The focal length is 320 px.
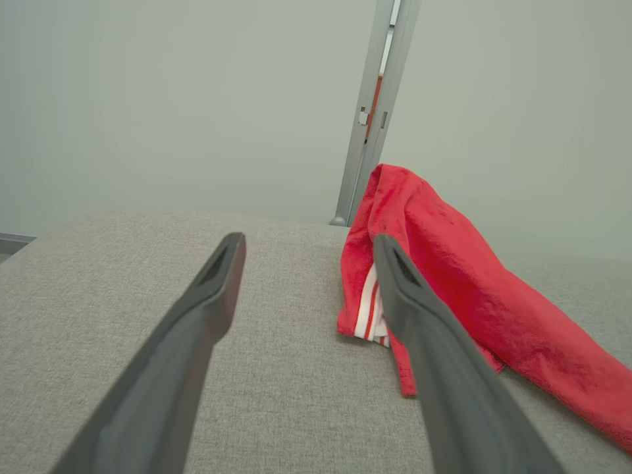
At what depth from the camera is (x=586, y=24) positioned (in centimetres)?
61.1

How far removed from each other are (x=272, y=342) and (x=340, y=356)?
2.18 inches

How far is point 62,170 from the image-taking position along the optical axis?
70.9 cm

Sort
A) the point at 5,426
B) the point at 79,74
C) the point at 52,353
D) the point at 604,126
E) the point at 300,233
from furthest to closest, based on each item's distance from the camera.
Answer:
the point at 604,126 > the point at 79,74 > the point at 300,233 > the point at 52,353 > the point at 5,426

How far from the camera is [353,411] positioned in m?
0.225

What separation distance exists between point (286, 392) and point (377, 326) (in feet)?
0.302

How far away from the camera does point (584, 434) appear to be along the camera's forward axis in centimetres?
23.8

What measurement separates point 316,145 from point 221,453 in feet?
2.036

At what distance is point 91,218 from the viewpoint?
40.6cm

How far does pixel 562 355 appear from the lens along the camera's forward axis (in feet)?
0.820

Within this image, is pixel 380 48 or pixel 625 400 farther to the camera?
pixel 380 48

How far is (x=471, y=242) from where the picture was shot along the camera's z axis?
30.0 cm

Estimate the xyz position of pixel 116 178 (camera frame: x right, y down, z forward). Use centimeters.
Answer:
(-47.2, -13.9, 72.4)

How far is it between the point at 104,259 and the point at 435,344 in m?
0.356

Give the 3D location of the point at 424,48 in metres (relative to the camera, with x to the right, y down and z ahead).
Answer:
(0.212, -0.371, 0.623)

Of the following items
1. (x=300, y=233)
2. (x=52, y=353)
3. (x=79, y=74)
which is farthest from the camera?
(x=79, y=74)

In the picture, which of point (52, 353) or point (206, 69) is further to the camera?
point (206, 69)

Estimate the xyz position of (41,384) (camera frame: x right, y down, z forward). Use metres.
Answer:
(-0.186, 0.101, 0.204)

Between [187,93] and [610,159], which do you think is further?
[610,159]

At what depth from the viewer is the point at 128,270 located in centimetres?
31.3

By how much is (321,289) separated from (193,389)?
263 millimetres

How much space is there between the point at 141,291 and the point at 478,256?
304 millimetres

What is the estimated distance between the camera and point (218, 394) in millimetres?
219
